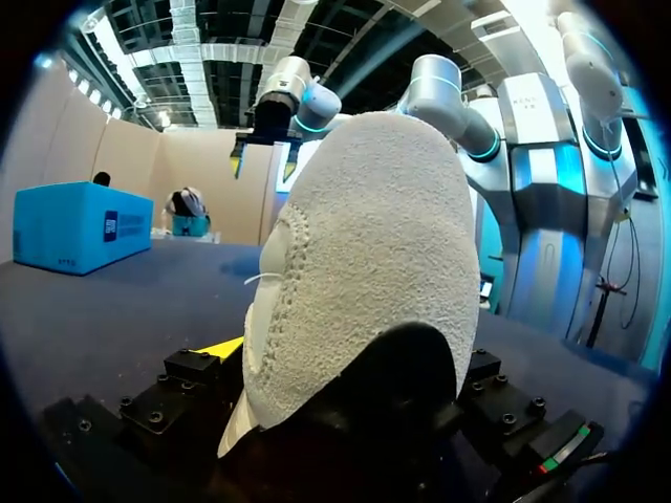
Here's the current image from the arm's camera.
Estimate the distance between the camera and the spot at column 240, row 109. Roughly is fine.

14 feet

Depth reading at the spot at column 213, row 238? Roughly is fine.

6 feet

I want to know how far the spot at column 240, row 109 is from the spot at column 223, row 194. Roughly is fine.

13 feet

What's the depth of the spot at column 214, row 110 in this frame? Roughly is fine.

13 feet

How far does the spot at column 232, row 224 lie from the point of view of this shot? Roughly is fine.

7 feet

between the spot at column 231, row 256 and the spot at column 202, row 97 which is further from camera

The spot at column 202, row 97

What's the range from the camera to the spot at column 223, row 194? Roughly is fine.

7 feet

